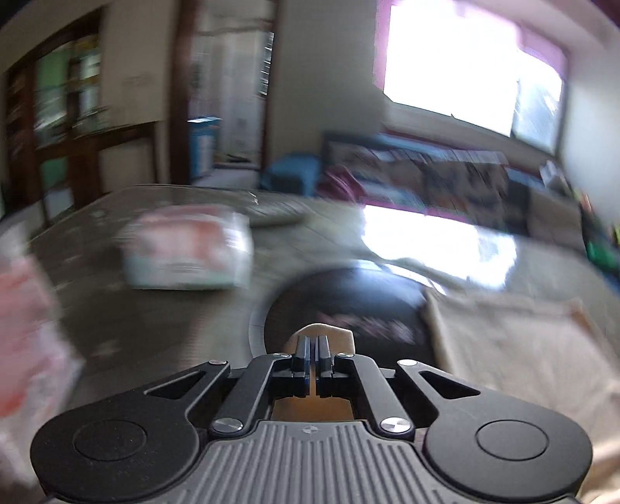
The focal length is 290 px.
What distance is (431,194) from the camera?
1681 mm

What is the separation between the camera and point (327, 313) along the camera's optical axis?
281 millimetres

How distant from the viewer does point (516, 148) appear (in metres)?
2.14

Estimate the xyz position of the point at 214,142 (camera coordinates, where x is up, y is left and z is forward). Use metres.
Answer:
(1.596, 1.190, 3.132)

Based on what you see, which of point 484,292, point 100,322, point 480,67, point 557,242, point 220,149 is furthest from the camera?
point 220,149

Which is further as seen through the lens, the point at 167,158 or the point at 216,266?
the point at 167,158

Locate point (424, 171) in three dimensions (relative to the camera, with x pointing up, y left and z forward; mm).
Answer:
(643, -704, 1646)

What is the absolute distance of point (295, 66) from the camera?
1.59 m

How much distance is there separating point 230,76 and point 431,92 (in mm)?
2842

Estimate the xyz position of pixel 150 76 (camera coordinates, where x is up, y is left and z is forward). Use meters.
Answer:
(1.589, 1.302, 1.656)

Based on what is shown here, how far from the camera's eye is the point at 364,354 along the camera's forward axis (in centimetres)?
24.0

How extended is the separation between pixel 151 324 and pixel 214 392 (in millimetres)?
194

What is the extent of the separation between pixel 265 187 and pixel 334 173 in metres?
0.51

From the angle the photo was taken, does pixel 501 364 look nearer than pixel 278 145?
Yes

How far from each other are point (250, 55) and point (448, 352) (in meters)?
4.46

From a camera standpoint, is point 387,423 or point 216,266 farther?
point 216,266

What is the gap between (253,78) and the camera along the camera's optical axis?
11.120 feet

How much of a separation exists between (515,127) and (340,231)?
9.851ft

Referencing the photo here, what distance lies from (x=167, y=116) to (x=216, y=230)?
223.4 centimetres

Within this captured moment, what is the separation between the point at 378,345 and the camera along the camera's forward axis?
0.820 feet

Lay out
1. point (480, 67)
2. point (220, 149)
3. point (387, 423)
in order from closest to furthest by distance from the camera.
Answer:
1. point (387, 423)
2. point (480, 67)
3. point (220, 149)

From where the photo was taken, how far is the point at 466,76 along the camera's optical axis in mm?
1988

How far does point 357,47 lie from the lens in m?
1.48
